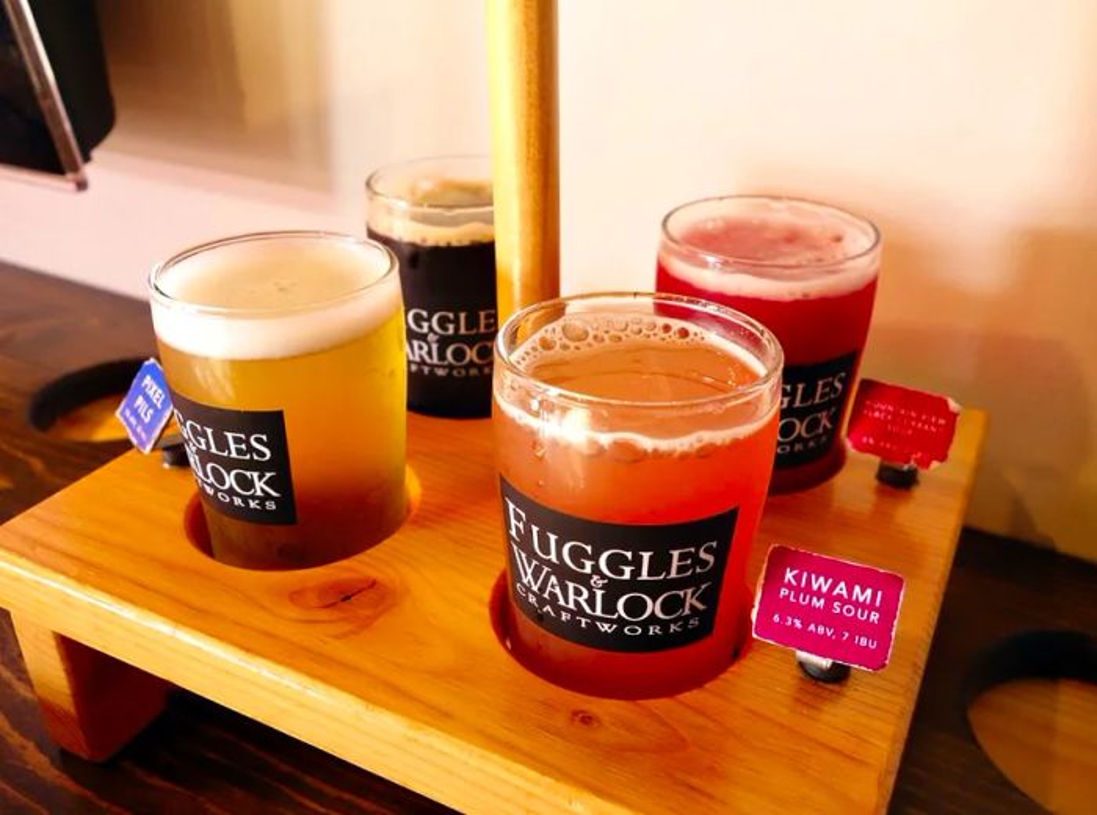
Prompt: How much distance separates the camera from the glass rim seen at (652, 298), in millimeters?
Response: 394

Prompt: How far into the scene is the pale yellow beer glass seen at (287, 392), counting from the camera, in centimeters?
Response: 39.8

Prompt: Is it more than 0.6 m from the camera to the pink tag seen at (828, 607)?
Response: no

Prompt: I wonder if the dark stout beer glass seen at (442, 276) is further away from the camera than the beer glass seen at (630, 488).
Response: yes

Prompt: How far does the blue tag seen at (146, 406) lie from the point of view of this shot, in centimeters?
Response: 45.4

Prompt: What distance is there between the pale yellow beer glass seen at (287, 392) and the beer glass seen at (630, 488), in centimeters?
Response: 9.6

